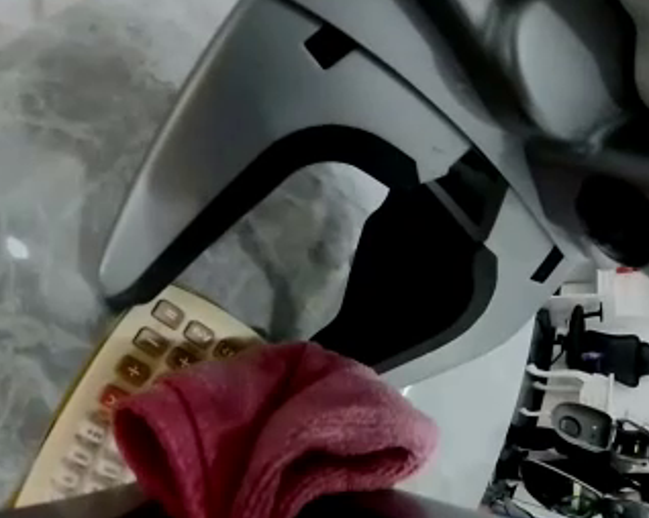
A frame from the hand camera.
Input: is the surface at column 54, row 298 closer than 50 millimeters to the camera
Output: No
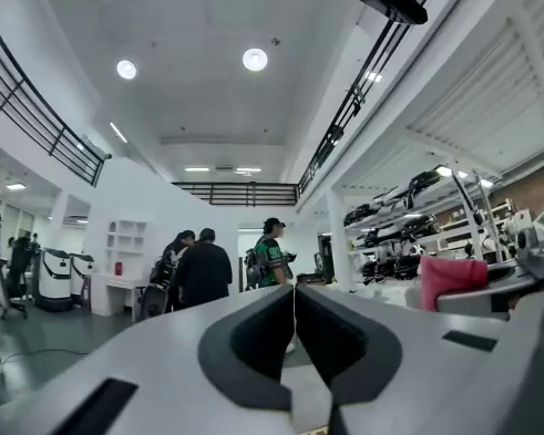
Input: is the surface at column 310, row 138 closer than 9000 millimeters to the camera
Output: Yes
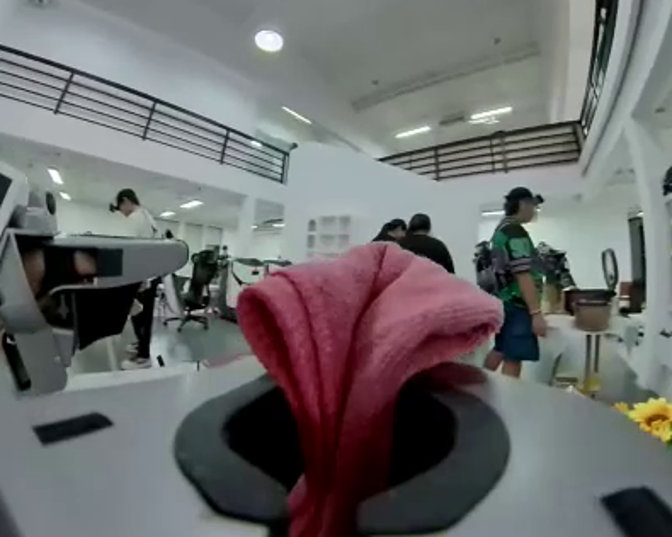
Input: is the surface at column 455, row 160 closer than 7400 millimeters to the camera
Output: Yes
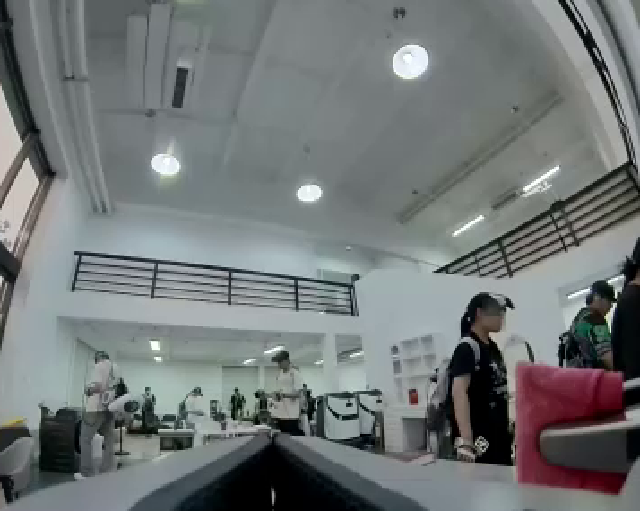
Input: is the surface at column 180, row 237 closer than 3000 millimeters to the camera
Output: No
